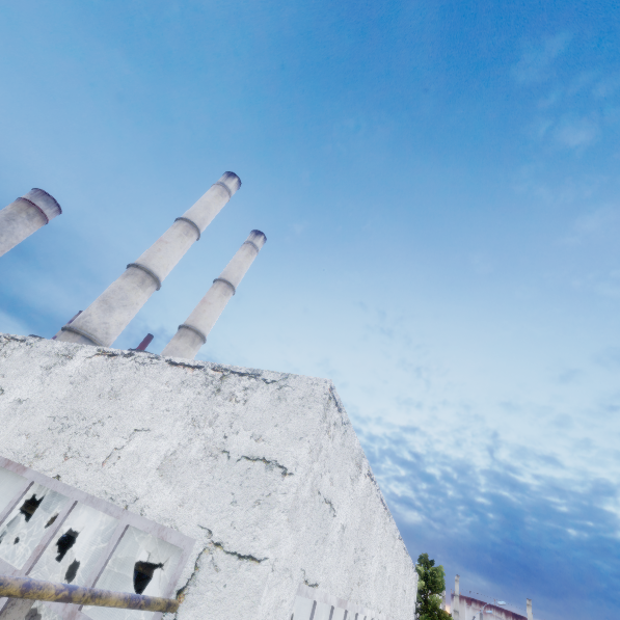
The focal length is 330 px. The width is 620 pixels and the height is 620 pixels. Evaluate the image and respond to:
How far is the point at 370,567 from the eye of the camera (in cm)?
936

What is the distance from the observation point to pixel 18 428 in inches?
287

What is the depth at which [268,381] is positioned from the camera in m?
6.22

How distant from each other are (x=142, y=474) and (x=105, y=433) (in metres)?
1.47

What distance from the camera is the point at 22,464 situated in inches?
258

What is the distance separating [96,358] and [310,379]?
18.7ft

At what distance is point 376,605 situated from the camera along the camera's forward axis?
34.2ft

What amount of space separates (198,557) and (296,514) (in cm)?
140

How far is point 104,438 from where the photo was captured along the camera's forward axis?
6.40 metres

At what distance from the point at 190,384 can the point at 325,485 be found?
3.23m

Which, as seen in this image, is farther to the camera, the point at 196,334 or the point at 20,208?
the point at 20,208

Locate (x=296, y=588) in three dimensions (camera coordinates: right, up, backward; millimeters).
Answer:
(-202, -4121, -4918)

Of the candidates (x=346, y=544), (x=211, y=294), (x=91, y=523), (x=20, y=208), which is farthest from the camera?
(x=20, y=208)

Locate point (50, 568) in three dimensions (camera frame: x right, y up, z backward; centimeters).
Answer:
(-811, -808, -1046)

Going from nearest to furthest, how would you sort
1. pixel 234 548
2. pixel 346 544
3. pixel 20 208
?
pixel 234 548 → pixel 346 544 → pixel 20 208

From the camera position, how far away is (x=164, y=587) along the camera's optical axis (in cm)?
1112

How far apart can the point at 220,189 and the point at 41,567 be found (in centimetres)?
2880

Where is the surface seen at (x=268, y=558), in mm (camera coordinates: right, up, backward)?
(-537, -3196, -4281)

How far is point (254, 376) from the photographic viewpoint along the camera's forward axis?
640 centimetres

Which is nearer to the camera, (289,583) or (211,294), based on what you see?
(289,583)

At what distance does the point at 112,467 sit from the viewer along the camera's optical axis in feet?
19.3

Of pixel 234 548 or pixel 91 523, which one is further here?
pixel 91 523

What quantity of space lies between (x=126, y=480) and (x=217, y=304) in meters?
26.7
